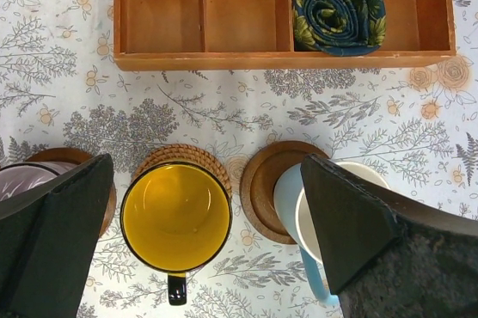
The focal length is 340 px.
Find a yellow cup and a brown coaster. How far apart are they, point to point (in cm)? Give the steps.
Yellow cup: pixel (175, 216), depth ~ 34.5 cm
Brown coaster: pixel (266, 168), depth ~ 35.5 cm
Difference in the image plane ~ 10.6 cm
Depth difference = 35.5 - 34.5 = 1.0 cm
Total distance = sqrt(difference in the image plane**2 + depth difference**2) = sqrt(10.6**2 + 1.0**2) = 10.6 cm
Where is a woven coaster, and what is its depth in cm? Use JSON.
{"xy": [186, 153], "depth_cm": 35.5}
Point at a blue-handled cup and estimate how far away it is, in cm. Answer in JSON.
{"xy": [290, 198], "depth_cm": 26.9}
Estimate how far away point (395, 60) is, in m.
0.349
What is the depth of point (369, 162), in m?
0.375
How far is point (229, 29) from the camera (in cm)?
37.1
